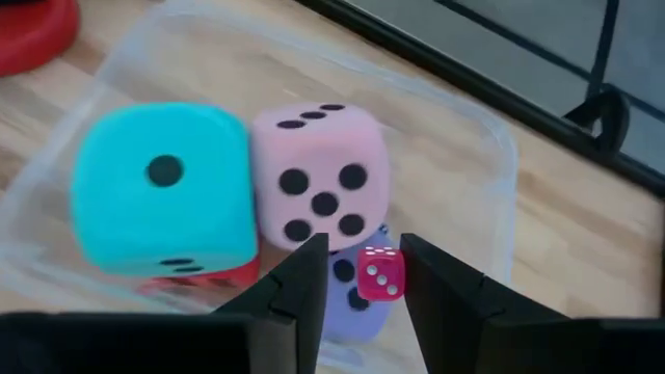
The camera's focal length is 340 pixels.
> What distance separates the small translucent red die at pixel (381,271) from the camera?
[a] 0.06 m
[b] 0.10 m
b
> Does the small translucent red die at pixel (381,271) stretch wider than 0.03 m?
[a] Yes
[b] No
b
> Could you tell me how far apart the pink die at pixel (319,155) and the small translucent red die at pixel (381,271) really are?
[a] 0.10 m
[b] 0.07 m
a
